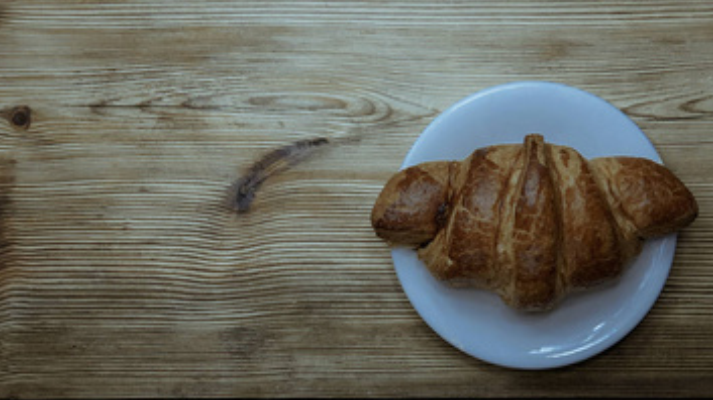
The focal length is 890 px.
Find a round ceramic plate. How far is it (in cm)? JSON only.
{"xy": [576, 310], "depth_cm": 48.6}
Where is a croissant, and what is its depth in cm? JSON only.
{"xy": [530, 219], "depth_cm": 44.1}
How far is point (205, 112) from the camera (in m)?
0.537
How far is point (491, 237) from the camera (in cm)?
44.9
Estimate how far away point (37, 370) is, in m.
0.527
